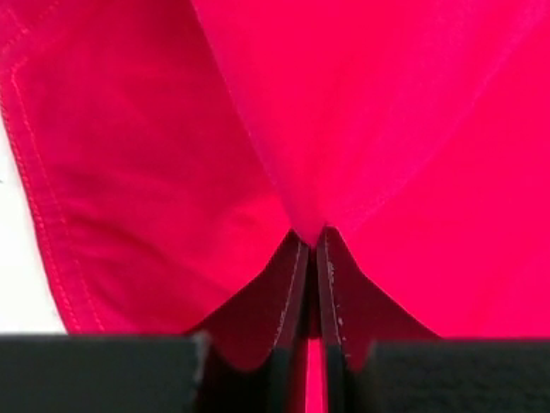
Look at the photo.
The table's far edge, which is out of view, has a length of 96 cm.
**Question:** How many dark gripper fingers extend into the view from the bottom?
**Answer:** Two dark gripper fingers extend into the view.

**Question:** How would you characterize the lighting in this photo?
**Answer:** The scene is brightly lit, and the fabric's color appears strongly saturated.

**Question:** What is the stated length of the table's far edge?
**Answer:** 96 cm

**Question:** As seen in the photo, which lies farther from the camera: the spot at (498, 170) or the spot at (277, 344)? Answer in JSON.
**Answer:** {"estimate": "spot at (498, 170)"}

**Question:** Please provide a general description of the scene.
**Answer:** A close-up view shows a bright pinkish-red fabric item with visible stitching filling most of the frame. Two dark gripper fingers at the bottom meet at the fabric and appear to pinch a fold of it. A small area of white surface is visible at the left edge.

**Question:** How far do you reckon the point at (91, 164) is from the spot at (475, 197), in m? Answer in JSON.
**Answer:** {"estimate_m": 0.157}

